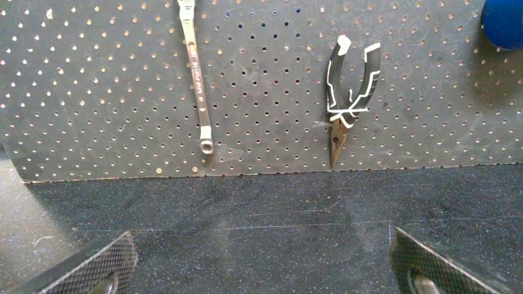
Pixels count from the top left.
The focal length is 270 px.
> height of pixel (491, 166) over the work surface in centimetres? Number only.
0.0
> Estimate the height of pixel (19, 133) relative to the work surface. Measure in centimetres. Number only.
7.9
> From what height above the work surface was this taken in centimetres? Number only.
22.8
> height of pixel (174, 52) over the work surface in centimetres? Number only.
17.1
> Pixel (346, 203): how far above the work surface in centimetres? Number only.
0.0
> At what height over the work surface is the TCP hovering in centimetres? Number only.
14.8
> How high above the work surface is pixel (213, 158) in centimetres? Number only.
2.9
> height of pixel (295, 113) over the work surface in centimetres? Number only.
9.0
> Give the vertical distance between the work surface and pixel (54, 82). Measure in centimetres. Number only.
14.4
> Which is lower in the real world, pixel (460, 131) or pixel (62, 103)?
pixel (460, 131)
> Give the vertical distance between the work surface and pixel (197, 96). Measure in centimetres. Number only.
11.9
